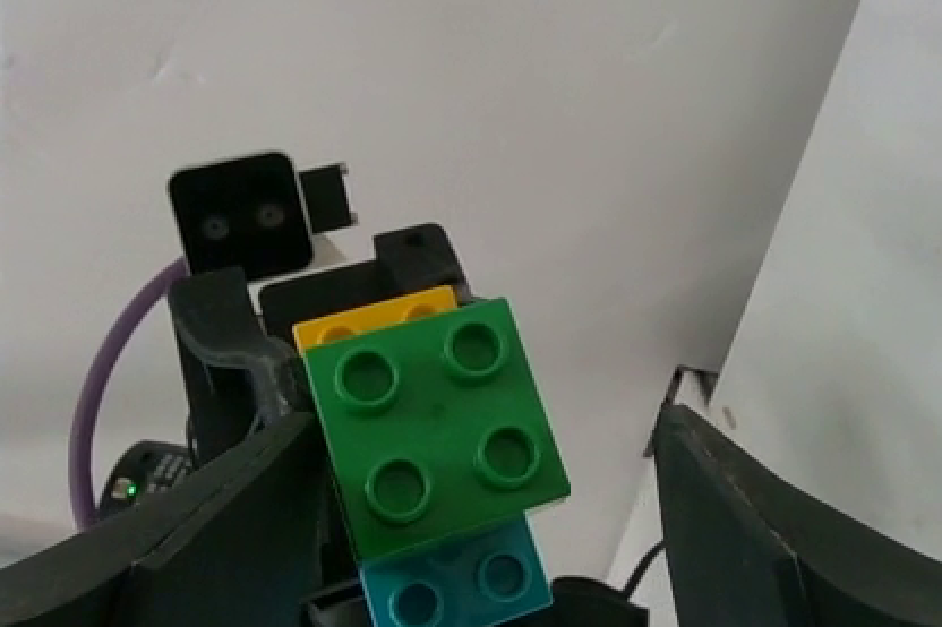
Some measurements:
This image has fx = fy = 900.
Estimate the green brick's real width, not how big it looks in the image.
0.03 m.

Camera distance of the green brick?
0.13 m.

